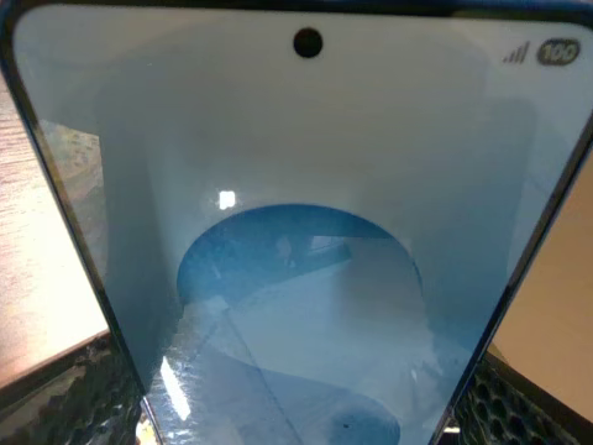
Please tell me the depth of the surface at [43, 388] as seen from the camera.
Answer: 6.7 centimeters from the camera.
Please tell me the depth of the surface at [162, 419] as seen from the camera.
Answer: 10.0 centimeters from the camera.
Please tell me the depth of the surface at [124, 239] as seen from the camera.
Answer: 6.9 centimeters from the camera.
Please tell me the depth of the surface at [229, 402] as seen from the camera.
Answer: 9.5 centimeters from the camera.
Please tell me the depth of the surface at [195, 347] as seen from the camera.
Answer: 8.4 centimeters from the camera.
